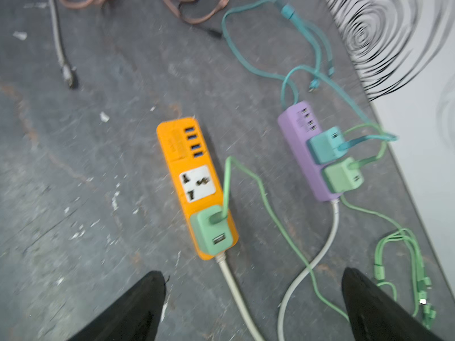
> From the camera's view, to which side is the gripper displaced from the orange power strip at 184,147, left or right?
right
> Suppose I flip the picture like a mirror. Where does the green plug at 212,233 land relative to the purple power strip at 297,122: left or right?
right
> From the camera's spot, on which side of the purple power strip at 297,122 should I tell someone to look for the orange power strip at 184,147, right or left?
left
> Assuming they are the same real size, which would fill more of this camera's frame, the green plug at 212,233 or the purple power strip at 297,122?
the green plug
